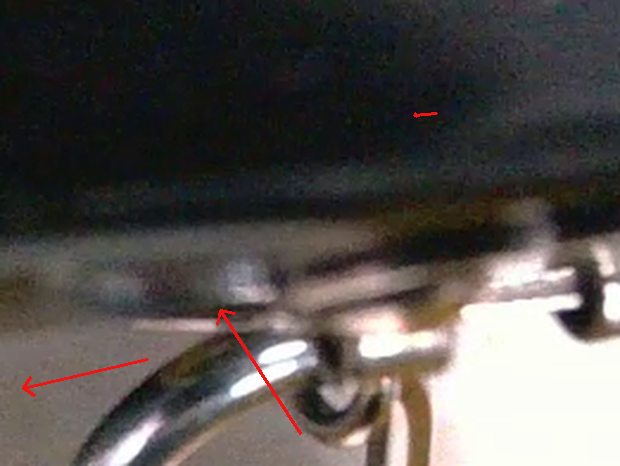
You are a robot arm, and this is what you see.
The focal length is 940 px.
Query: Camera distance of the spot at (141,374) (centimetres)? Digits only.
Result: 10.0
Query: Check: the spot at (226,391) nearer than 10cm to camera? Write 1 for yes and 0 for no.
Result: 1
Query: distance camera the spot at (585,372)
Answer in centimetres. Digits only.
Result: 12.4
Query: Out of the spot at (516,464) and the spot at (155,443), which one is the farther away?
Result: spot at (516,464)
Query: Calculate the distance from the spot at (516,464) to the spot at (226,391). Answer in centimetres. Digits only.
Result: 6.3
